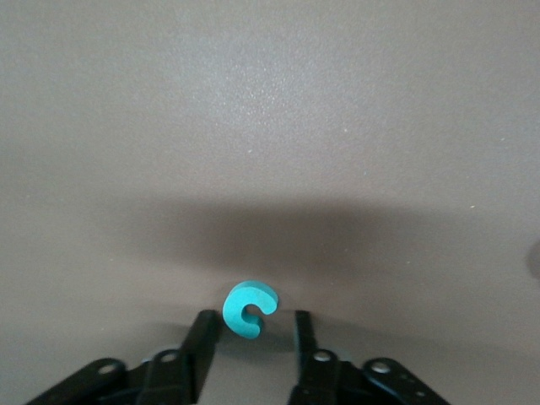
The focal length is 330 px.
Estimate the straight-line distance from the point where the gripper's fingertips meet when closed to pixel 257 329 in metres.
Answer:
0.01

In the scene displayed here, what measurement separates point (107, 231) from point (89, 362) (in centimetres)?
6.8

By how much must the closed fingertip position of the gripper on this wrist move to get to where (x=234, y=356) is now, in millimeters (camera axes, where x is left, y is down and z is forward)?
(8, 11, -5)

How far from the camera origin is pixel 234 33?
0.14 meters

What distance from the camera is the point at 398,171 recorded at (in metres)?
0.14

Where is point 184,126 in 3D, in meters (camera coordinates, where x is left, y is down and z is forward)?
(0.039, -0.035, 0.144)

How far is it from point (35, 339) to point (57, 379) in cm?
2.3

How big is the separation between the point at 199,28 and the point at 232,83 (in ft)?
0.09

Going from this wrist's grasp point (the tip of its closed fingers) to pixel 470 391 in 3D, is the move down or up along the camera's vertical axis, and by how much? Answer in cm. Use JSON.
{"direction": "down", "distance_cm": 2.8}

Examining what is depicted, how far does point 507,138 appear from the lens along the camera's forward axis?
0.14 meters

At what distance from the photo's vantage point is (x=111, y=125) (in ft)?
0.47

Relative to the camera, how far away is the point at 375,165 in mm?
144

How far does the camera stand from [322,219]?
148 millimetres

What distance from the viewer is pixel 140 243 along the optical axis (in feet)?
0.50

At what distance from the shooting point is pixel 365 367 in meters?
0.11

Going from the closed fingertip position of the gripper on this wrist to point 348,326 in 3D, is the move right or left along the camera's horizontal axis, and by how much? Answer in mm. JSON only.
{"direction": "right", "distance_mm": 46}

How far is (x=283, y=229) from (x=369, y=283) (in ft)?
0.16

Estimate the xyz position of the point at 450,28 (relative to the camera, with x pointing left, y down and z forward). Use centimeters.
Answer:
(-7.4, -7.4, 13.5)

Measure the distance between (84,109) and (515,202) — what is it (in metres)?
0.20

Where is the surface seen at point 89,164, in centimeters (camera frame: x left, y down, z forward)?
(8.3, -1.9, 14.7)

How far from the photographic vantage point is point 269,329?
15.7cm
